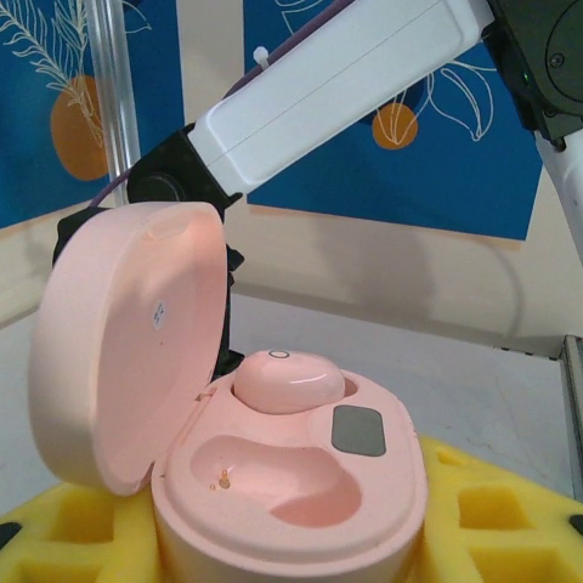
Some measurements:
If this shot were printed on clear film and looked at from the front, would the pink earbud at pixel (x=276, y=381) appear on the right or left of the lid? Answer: Right
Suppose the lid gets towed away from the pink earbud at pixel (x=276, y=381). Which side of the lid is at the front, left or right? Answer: Left
